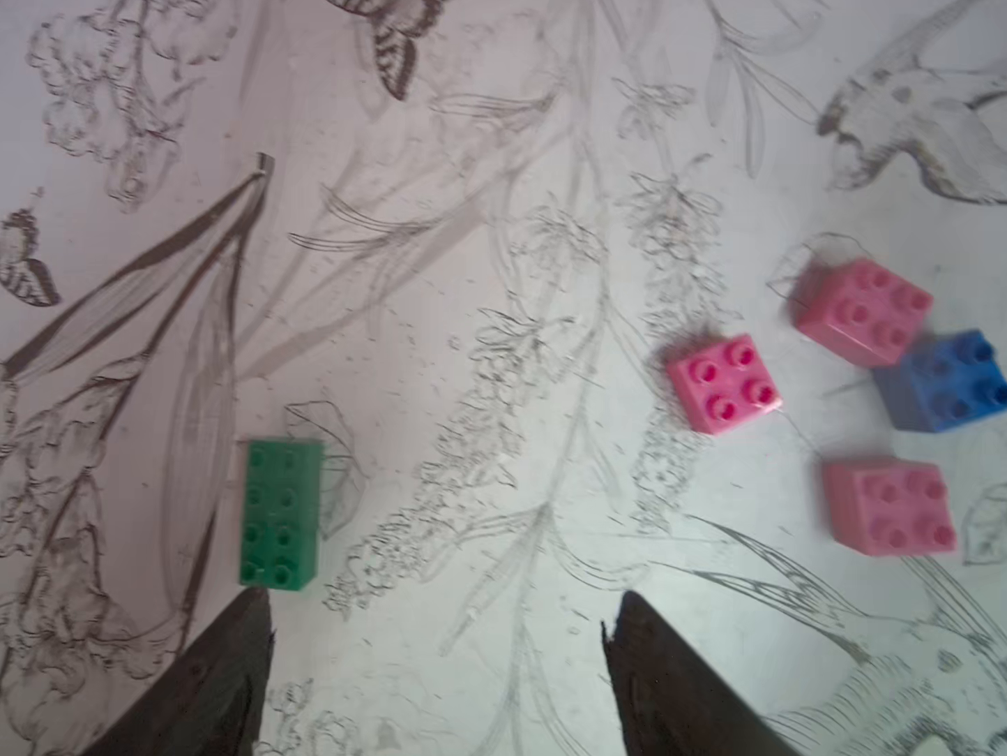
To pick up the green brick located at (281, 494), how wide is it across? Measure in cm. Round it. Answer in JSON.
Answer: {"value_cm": 4}
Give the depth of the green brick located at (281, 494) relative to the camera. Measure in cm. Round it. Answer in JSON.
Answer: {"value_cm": 22}
